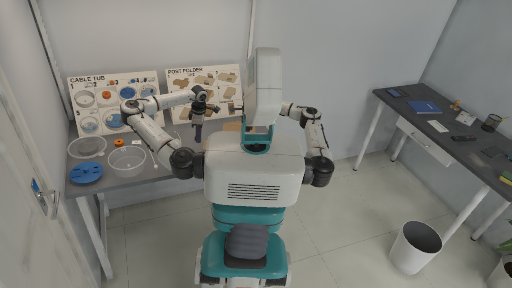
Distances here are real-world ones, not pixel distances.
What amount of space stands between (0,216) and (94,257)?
1.160m

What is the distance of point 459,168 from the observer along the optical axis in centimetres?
243.5

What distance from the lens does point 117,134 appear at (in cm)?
164.3

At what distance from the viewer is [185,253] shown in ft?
6.663

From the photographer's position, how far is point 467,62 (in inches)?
88.41

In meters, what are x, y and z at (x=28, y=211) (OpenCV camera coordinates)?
(-0.680, 0.202, 0.940)

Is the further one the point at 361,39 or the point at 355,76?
the point at 355,76

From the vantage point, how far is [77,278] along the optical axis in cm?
134.2

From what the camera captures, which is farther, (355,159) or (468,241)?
(355,159)

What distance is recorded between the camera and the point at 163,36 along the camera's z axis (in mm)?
1629

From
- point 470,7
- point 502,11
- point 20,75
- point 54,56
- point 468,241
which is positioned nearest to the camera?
point 20,75

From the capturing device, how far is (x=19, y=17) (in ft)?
3.837

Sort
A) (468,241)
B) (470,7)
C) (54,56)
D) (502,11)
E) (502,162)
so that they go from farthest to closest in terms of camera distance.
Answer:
1. (468,241)
2. (470,7)
3. (502,11)
4. (502,162)
5. (54,56)

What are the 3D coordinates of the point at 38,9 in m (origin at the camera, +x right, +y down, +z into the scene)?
(-0.925, -0.572, 1.338)

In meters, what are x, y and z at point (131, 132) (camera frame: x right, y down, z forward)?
(-0.660, -0.061, 1.667)

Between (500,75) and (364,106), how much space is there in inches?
35.23

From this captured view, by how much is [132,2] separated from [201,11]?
13.11 inches

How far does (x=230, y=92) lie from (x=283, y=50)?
17.33 inches

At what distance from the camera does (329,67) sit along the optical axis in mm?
2183

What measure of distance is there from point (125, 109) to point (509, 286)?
2.350 meters

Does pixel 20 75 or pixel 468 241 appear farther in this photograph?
pixel 468 241

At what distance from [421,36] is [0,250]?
264.0 cm

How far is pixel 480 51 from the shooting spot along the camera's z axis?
84.74 inches
